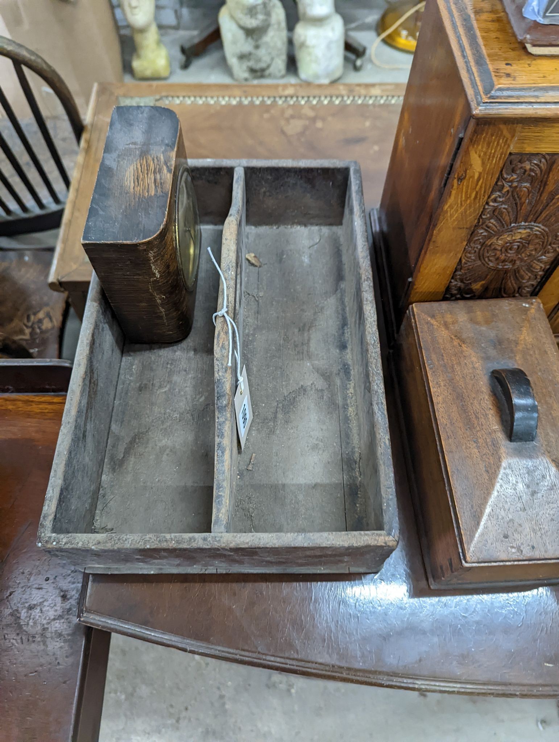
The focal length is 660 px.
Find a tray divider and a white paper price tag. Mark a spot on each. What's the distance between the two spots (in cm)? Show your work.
Tray divider: pixel (220, 357), depth ~ 51.7 cm
White paper price tag: pixel (243, 409), depth ~ 54.4 cm
Difference in the image plane ~ 4.5 cm
Depth difference = 54.4 - 51.7 = 2.7 cm
Straight-line distance = sqrt(difference in the image plane**2 + depth difference**2) = sqrt(4.5**2 + 2.7**2) = 5.2 cm
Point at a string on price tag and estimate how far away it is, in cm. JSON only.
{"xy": [240, 378], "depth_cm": 54.0}
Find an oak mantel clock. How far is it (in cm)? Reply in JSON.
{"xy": [146, 226], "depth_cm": 51.1}
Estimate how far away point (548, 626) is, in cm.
52.2
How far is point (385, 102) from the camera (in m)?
0.813
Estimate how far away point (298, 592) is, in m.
0.531
